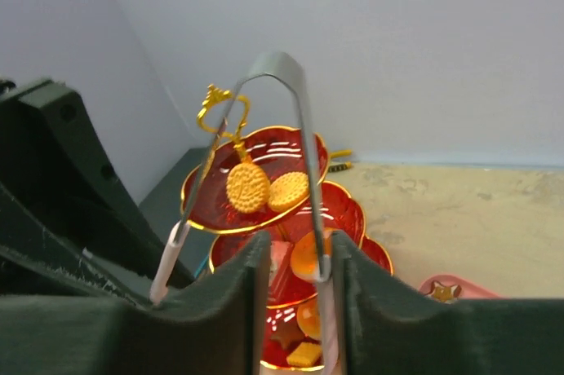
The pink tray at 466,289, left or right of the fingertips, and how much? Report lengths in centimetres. 21.1 centimetres right
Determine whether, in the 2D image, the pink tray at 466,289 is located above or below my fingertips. below
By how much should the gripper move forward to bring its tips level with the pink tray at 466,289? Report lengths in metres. 0.113 metres
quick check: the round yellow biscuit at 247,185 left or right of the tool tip left
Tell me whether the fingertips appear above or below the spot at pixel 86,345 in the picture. above
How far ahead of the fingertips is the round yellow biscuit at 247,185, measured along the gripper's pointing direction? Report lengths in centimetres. 14.1 centimetres
